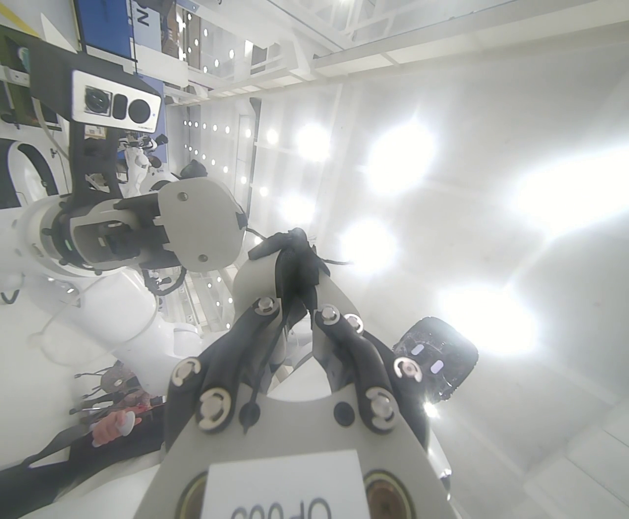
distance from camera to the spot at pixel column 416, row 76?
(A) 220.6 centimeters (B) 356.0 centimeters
(B)
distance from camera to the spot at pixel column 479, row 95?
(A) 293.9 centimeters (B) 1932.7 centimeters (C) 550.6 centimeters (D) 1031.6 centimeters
(A)
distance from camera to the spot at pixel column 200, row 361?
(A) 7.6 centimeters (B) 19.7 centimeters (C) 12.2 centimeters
(A)
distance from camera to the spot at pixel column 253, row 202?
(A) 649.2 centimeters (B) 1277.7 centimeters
(A)
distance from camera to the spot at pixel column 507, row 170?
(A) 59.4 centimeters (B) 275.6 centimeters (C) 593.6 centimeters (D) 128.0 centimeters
(B)
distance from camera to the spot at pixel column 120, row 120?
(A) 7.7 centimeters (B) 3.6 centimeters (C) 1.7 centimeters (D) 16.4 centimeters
(D)
